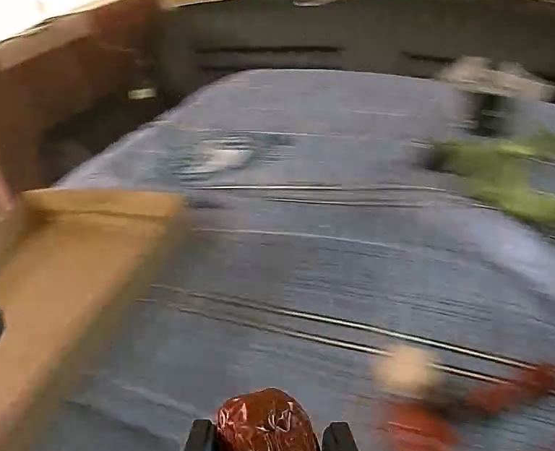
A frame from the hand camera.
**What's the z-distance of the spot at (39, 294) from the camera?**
0.323 m.

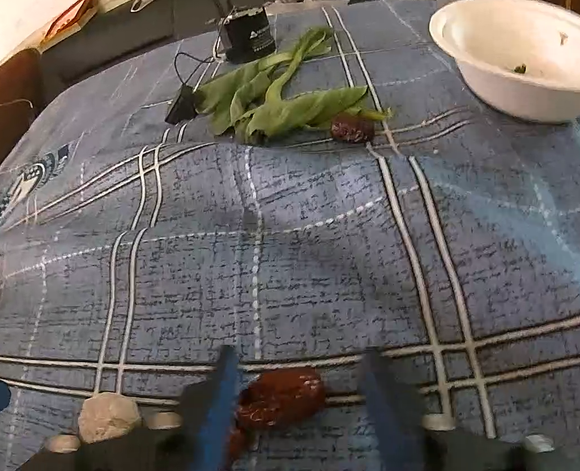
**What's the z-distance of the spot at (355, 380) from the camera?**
0.116 m.

